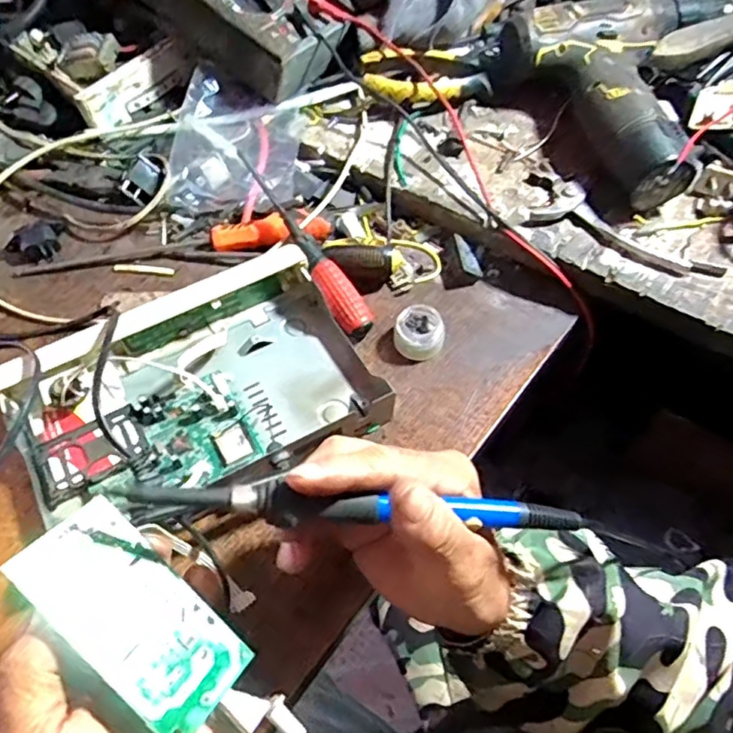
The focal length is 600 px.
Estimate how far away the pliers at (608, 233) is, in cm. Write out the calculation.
Edges: (532, 211), (724, 276)
Actual span across the line of sight: about 14.3 cm
Span in pixels = sqrt((724 - 532)^2 + (276 - 211)^2) = 203 px
Distance = focal length * actual span / span in pixels = 600 * 14.3 / 203 = 42.3 cm
